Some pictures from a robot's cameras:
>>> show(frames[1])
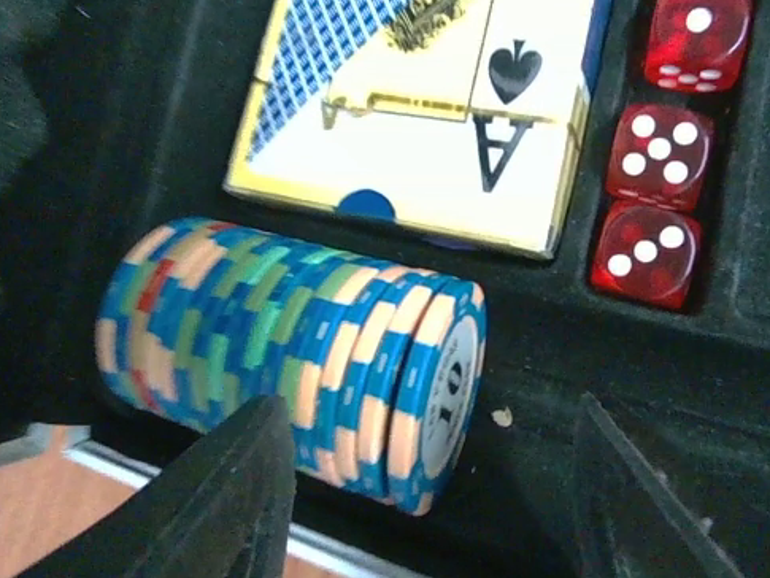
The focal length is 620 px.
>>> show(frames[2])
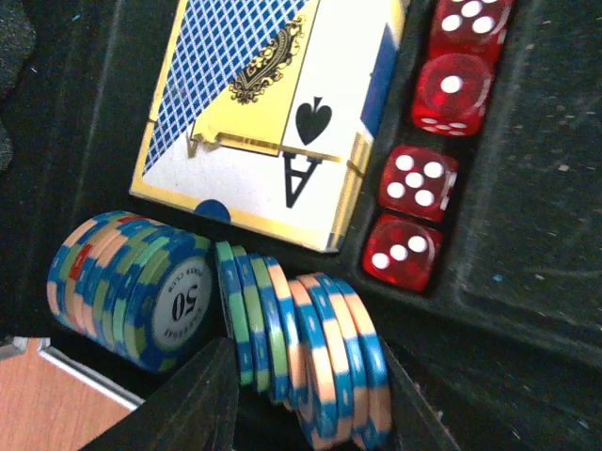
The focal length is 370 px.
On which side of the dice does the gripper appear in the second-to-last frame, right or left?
left
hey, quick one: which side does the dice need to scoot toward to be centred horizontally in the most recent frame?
left
